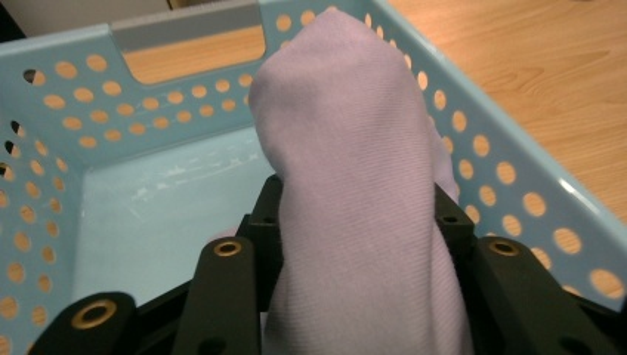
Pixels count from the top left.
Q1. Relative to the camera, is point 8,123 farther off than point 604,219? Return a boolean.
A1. True

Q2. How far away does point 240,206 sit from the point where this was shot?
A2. 19.5 centimetres

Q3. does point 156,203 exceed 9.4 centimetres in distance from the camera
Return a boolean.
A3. True

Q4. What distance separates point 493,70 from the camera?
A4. 27.1 centimetres

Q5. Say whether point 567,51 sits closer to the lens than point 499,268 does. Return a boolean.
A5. False

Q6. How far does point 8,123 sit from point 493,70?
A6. 33.1 centimetres

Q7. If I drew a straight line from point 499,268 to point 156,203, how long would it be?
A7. 18.9 centimetres

